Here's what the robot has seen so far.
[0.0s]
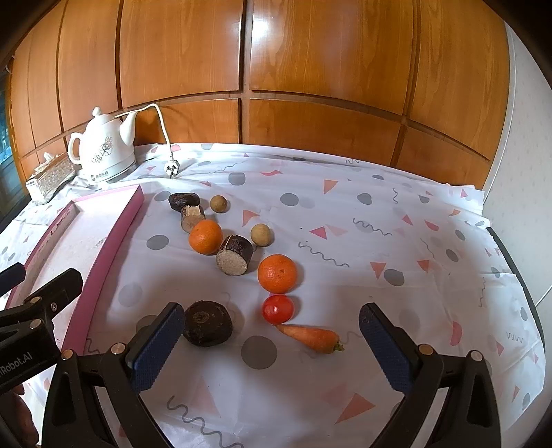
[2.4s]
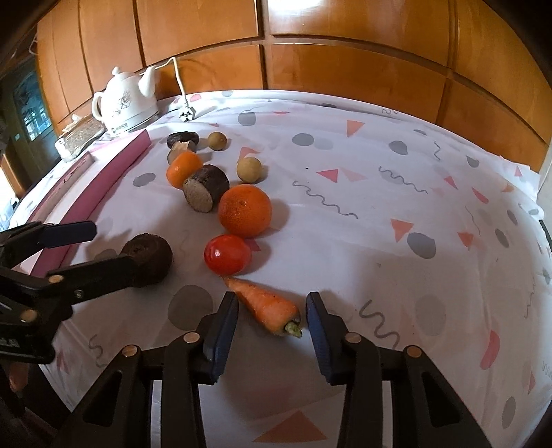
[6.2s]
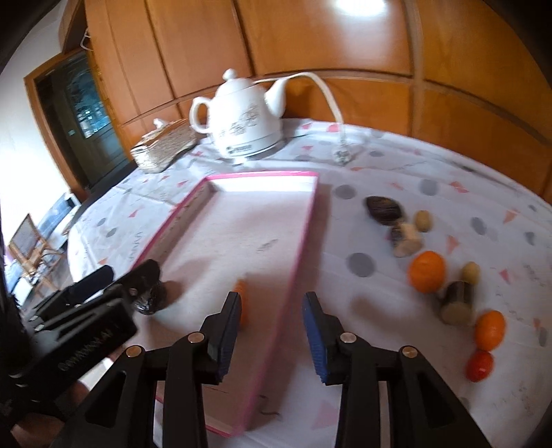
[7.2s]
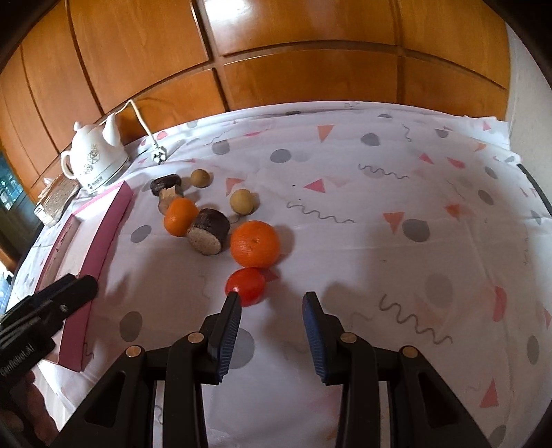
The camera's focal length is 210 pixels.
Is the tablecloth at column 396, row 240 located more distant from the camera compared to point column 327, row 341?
Yes.

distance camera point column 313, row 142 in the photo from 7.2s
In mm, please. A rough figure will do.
284

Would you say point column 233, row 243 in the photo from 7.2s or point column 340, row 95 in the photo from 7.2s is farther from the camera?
point column 340, row 95 in the photo from 7.2s

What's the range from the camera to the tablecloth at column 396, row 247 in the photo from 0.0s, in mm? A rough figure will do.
273

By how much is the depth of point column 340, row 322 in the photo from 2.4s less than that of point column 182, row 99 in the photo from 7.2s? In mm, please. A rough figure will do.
292

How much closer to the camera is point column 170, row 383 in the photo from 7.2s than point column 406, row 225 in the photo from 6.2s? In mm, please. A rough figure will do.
133

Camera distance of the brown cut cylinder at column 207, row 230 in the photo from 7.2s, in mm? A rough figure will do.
170

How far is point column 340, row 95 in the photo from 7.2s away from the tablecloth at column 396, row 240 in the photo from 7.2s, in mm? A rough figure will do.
355

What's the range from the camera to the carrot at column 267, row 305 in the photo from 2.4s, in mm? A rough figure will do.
108

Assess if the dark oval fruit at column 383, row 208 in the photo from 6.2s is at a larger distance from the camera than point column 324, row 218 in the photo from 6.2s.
No.

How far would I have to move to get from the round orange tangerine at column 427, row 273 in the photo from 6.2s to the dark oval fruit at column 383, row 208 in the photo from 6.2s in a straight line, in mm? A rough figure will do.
90

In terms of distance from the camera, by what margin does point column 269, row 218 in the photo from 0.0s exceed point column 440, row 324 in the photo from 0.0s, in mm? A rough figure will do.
129

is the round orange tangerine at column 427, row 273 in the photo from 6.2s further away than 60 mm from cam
Yes.

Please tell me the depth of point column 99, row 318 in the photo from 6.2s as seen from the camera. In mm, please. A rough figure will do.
67

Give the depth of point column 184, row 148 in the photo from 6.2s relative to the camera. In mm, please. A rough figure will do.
547

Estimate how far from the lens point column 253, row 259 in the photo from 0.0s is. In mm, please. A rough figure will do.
243

